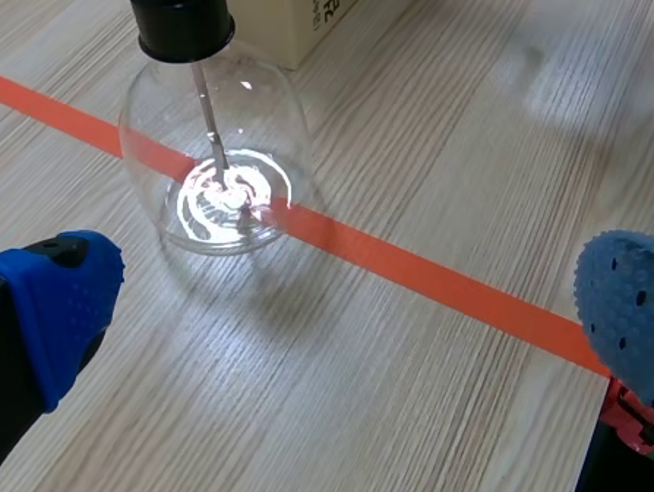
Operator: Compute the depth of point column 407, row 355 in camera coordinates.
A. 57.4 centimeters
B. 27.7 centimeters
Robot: B.
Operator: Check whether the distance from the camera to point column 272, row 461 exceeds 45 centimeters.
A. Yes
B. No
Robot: B.
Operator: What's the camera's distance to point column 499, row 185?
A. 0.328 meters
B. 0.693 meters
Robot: A.
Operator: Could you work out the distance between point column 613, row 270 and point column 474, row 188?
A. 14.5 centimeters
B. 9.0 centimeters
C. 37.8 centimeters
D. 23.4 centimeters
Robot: D.
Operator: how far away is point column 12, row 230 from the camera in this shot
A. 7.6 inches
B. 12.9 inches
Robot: B.
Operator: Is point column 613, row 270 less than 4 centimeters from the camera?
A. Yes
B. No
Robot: B.
